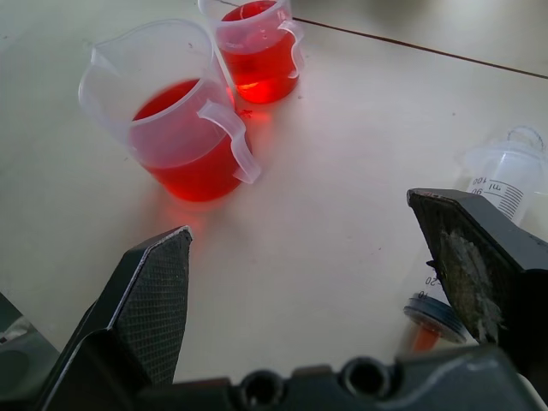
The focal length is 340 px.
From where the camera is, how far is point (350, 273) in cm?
21.2

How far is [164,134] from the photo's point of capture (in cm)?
19.8

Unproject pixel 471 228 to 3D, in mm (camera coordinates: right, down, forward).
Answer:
(42, 5, 70)

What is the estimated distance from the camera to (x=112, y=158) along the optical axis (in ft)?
1.012

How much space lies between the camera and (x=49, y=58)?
414mm

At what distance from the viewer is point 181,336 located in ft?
0.272

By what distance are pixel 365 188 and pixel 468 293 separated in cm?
17.0

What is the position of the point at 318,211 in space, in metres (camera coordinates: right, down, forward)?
(0.034, 0.004, 0.236)

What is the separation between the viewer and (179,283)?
3.50 inches

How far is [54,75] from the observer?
15.54 inches

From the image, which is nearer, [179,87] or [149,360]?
[149,360]

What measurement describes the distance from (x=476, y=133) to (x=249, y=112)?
0.575ft

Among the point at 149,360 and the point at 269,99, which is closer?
the point at 149,360

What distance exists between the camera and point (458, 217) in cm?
7.4

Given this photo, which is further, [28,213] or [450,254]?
[28,213]

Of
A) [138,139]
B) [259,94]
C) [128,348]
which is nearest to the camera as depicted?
[128,348]

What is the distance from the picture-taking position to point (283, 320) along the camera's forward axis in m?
0.206

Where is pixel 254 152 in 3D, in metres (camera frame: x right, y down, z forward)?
(-0.011, -0.041, 0.268)

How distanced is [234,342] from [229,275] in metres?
0.043

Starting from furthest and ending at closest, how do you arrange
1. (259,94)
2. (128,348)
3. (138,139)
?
(259,94)
(138,139)
(128,348)

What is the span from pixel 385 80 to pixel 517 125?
10.3cm

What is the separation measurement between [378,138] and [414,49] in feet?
0.351

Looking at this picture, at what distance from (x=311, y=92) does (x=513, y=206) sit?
17.2 cm
